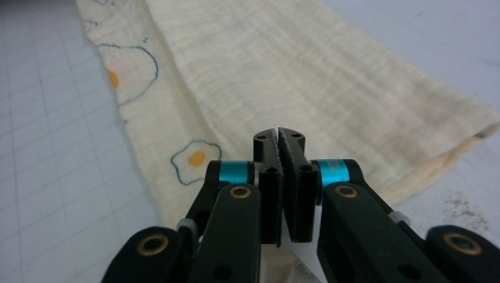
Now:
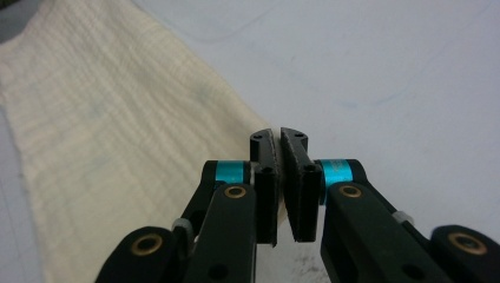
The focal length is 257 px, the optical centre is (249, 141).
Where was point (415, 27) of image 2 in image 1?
out of view
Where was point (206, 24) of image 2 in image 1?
out of view
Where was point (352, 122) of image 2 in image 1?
[493, 86]
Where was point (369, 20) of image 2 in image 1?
out of view
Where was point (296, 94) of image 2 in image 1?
[424, 55]
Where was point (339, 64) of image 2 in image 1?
[471, 30]
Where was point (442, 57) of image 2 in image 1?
out of view
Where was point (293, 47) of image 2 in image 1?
[415, 12]
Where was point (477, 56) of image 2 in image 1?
out of view
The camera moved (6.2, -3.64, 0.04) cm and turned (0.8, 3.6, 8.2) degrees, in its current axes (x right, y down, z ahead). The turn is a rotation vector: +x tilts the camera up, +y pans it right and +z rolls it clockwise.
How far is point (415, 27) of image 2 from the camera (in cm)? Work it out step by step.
Match in image 1: out of view, so can't triangulate
Depth by eye ≈ 18.5 cm
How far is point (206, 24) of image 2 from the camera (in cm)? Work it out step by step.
Match in image 1: out of view, so can't triangulate
Depth by eye ≈ 22.4 cm
